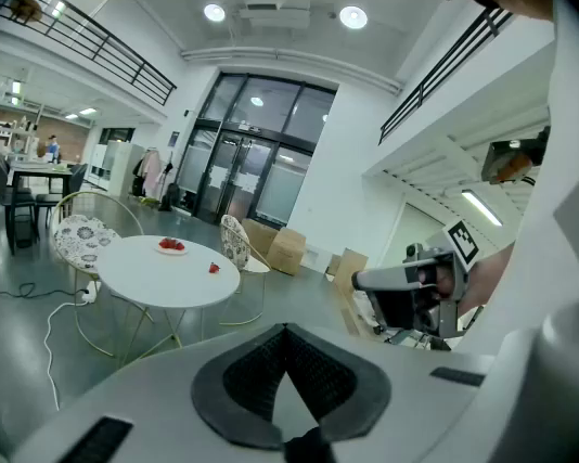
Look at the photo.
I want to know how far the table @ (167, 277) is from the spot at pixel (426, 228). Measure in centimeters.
486.8
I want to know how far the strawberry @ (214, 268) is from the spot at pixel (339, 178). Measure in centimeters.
356.5
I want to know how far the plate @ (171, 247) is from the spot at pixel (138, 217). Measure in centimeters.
325.4
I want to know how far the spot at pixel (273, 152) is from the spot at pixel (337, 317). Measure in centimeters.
377.9
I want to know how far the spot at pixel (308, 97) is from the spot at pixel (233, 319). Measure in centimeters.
502.7
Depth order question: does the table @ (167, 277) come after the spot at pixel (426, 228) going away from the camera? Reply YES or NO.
NO.
